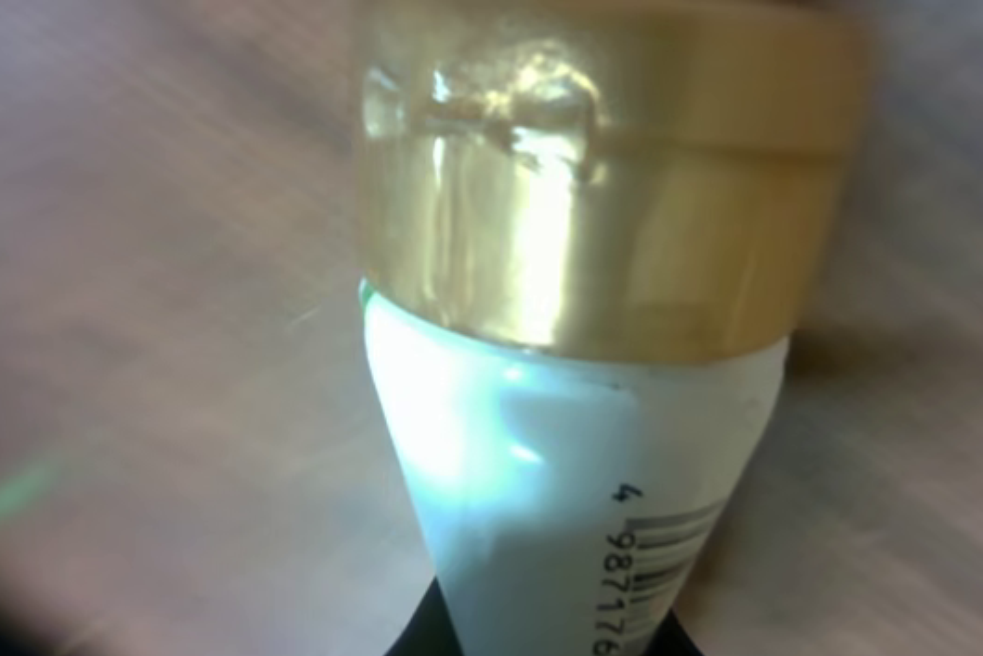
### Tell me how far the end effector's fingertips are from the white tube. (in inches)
1 inch.

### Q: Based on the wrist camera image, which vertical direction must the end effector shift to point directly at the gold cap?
Up.

